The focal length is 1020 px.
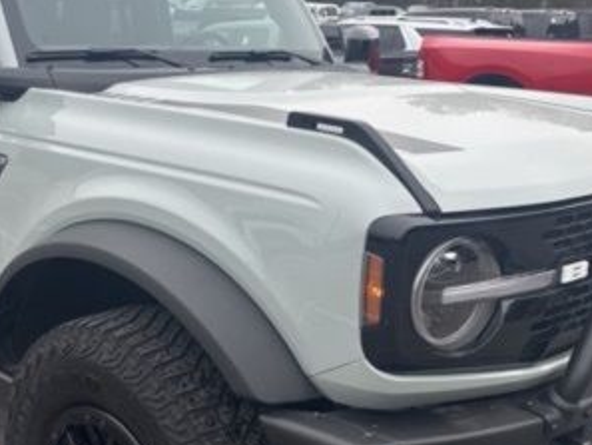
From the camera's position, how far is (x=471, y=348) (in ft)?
7.48

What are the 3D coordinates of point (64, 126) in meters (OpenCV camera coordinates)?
(-0.63, -0.26, 2.75)

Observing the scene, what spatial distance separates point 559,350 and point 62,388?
4.01 ft

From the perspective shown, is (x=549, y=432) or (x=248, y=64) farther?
(x=248, y=64)

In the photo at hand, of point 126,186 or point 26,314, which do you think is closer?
point 126,186

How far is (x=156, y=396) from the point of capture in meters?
2.34

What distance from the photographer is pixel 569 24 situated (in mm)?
15610

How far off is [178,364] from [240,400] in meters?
0.17

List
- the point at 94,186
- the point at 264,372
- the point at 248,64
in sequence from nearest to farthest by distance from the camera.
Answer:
the point at 264,372 → the point at 94,186 → the point at 248,64

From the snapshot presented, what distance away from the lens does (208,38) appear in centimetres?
369

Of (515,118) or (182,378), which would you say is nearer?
(182,378)

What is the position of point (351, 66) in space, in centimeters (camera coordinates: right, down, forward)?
(23, -64, 430)

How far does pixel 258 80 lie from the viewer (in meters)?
3.33

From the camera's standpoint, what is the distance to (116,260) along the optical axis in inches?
97.1

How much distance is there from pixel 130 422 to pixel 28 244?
0.68m

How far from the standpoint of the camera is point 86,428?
259cm

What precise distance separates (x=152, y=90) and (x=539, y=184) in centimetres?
115

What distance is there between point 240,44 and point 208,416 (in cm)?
184

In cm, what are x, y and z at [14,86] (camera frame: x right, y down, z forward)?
(-81, -39, 289)

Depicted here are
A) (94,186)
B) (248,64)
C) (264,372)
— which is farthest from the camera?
(248,64)

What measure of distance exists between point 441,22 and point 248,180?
22.9m

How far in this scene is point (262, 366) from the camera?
223cm

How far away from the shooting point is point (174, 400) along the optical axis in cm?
233
